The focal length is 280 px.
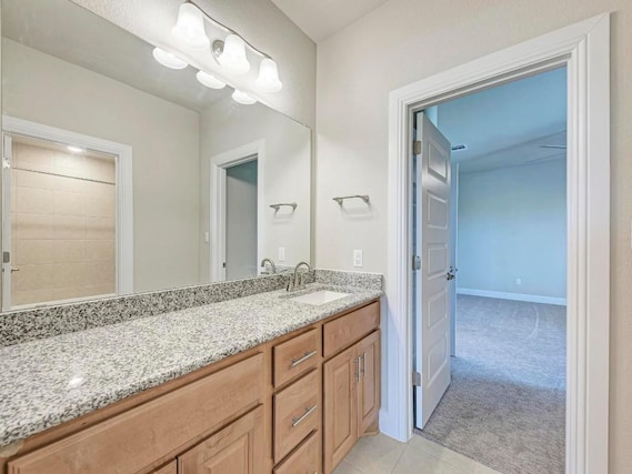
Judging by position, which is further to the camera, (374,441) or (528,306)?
(528,306)

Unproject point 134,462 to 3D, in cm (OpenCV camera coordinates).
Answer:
(-43, 54, 69)

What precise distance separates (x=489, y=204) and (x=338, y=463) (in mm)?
5768

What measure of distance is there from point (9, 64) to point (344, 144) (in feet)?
5.11

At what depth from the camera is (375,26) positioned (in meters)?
1.79

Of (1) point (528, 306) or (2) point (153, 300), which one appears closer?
(2) point (153, 300)

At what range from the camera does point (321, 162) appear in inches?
80.9

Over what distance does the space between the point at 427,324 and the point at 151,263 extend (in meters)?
1.62

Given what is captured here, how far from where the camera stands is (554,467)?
57.2 inches

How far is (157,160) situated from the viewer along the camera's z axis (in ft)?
4.36

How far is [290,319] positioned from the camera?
1.18 metres

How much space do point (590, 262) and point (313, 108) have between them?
5.95 feet

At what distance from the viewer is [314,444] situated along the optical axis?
1242mm

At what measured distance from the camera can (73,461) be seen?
602 mm

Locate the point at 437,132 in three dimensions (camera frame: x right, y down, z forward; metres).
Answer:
(0.86, -0.74, 1.99)

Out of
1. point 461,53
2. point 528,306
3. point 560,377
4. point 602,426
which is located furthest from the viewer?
point 528,306

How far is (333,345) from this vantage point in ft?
4.41

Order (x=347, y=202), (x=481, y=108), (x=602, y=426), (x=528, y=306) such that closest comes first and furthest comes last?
(x=602, y=426)
(x=347, y=202)
(x=481, y=108)
(x=528, y=306)

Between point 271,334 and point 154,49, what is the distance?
52.0 inches

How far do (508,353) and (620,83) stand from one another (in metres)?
2.65

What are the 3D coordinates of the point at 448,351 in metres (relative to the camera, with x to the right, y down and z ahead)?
(1.05, 0.91, 2.24)

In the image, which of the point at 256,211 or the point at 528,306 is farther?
the point at 528,306

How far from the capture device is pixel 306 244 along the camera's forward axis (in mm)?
2016
